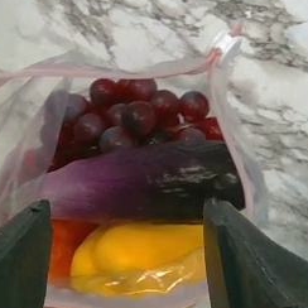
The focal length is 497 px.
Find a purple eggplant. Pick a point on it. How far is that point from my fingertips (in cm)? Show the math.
Where the fingertips would meet: at (129, 213), depth ≈ 14.9 cm
Purple eggplant: at (146, 181), depth ≈ 25.5 cm
Ahead = object depth − fingertip depth = 25.5 − 14.9 = 10.6 cm
Right of the fingertips ≈ 0.4 cm
Down from the fingertips ≈ -0.3 cm
Total distance = √(ahead² + right² + down²) = √(10.6² + 0.4² + (-0.3)²) = 10.6 cm
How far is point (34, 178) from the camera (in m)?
0.297
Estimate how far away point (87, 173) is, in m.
0.270
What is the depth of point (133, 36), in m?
0.517
